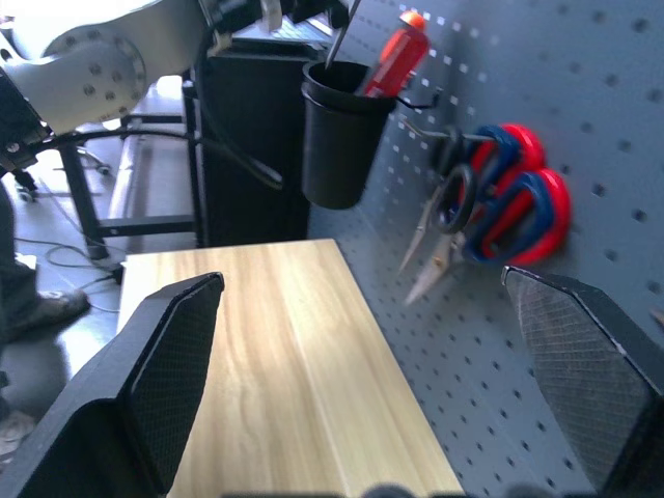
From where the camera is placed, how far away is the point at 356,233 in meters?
0.534

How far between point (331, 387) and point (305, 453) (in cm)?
7.2

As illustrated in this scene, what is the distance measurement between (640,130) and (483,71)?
4.80 inches

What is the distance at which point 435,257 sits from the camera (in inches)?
12.48

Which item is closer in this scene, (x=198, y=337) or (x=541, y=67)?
(x=198, y=337)

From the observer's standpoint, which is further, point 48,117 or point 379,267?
point 379,267

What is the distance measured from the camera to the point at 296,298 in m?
0.509

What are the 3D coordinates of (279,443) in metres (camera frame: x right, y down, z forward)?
(-0.043, 0.172, 0.360)

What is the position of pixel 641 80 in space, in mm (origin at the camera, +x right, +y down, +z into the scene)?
(140, -76, 182)

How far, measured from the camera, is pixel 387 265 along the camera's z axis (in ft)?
1.481

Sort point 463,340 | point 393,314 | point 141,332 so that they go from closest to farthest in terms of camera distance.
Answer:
point 141,332 < point 463,340 < point 393,314

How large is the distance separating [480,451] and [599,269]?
18.5 centimetres

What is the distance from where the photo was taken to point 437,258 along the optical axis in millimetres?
314

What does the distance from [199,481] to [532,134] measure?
35.1 centimetres

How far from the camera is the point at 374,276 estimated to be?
491 mm

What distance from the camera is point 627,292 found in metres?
0.194

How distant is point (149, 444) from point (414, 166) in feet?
1.119

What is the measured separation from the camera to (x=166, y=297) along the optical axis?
8.3 centimetres

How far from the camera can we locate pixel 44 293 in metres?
1.210

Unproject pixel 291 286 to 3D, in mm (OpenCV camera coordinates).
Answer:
(-47, 49, 525)

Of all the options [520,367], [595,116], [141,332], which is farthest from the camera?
[520,367]

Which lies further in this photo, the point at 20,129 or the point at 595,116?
the point at 20,129

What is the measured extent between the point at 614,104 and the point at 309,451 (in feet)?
1.093
